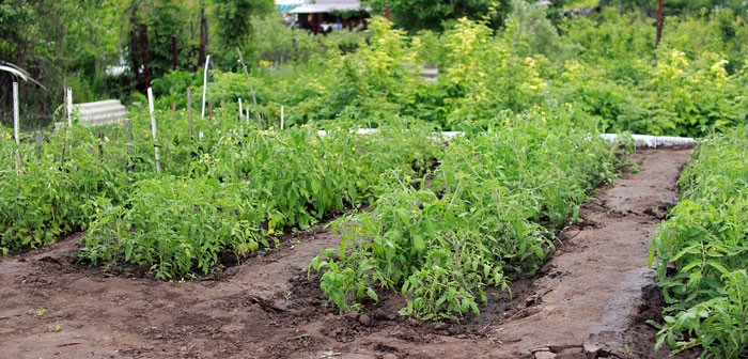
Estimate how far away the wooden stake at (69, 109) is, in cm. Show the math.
Edges: (69, 87), (69, 127)
True span ≈ 35.7 cm
Apparent span = 127 - 87 = 40 px
Focal length ≈ 910 px
Depth = focal length · true span / apparent span = 910 · 35.7 / 40 = 812.2 cm
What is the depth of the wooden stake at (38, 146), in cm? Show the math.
Edges: (38, 130), (38, 159)
True span ≈ 24.9 cm
Apparent span = 159 - 130 = 29 px
Depth = focal length · true span / apparent span = 910 · 24.9 / 29 = 781.3 cm
